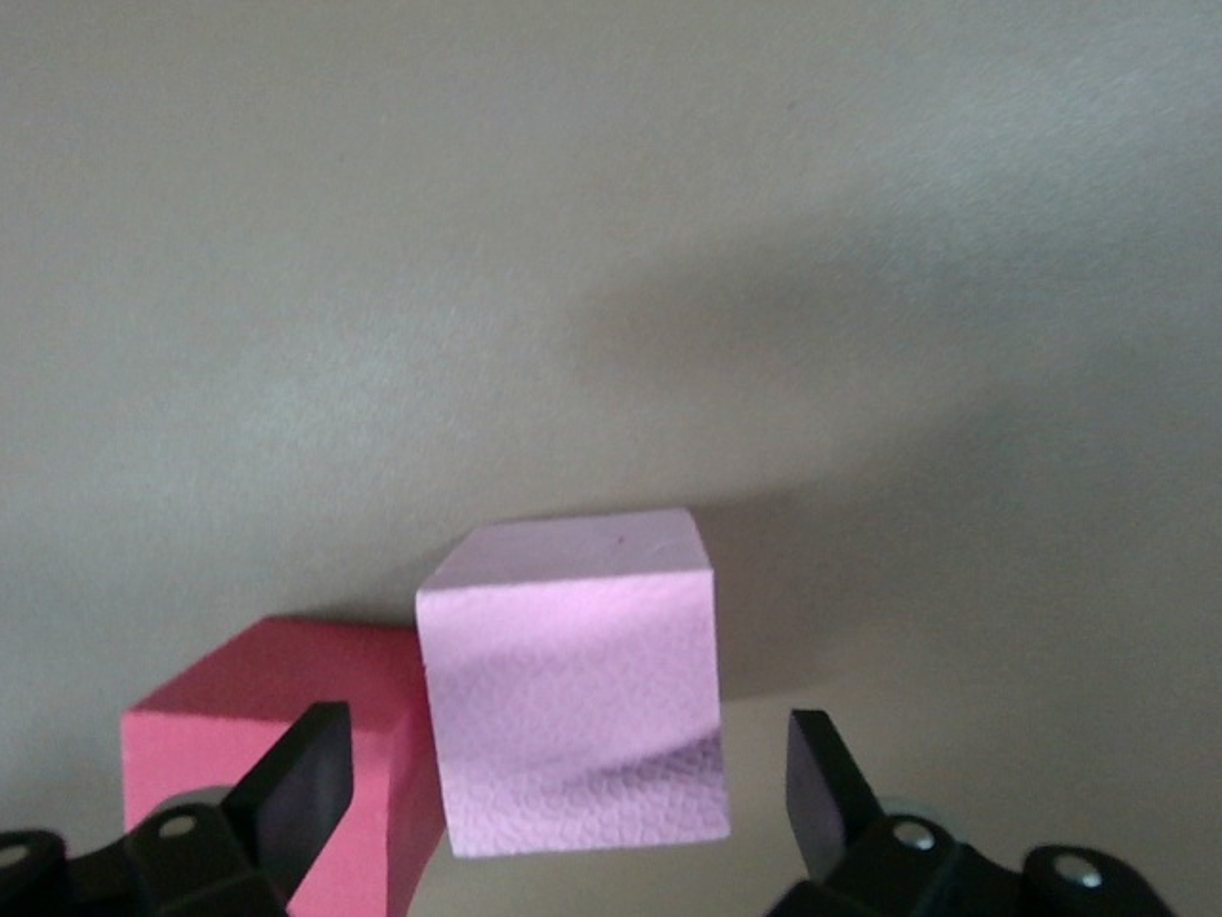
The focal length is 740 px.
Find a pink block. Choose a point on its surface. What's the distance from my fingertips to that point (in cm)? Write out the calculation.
Where the fingertips would meet: pixel (570, 746), depth ≈ 16.4 cm
Pink block: pixel (571, 677), depth ≈ 15.1 cm
Forward = object depth - fingertip depth = 15.1 - 16.4 = -1.3 cm
Right of the fingertips ≈ 0.1 cm
Down from the fingertips ≈ -1.9 cm
Distance = √(forward² + right² + down²) = √((-1.3)² + 0.1² + (-1.9)²) = 2.3 cm
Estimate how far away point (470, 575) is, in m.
0.159
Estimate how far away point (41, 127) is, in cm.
19.8
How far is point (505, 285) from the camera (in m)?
0.201
